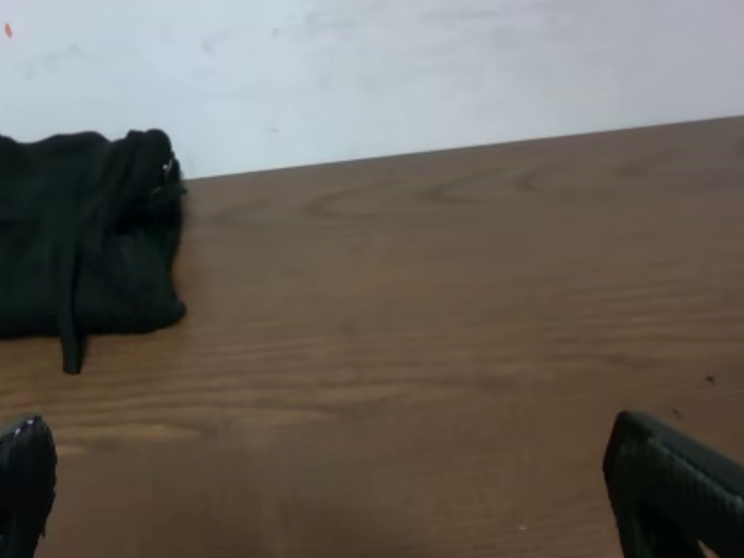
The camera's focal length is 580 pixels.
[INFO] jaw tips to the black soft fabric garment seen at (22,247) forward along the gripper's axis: 29.5 centimeters
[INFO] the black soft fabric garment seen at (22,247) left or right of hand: left
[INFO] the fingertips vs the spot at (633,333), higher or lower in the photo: lower
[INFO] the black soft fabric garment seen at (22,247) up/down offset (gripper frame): 11.6 centimeters down
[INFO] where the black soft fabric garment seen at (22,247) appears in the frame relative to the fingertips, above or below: above
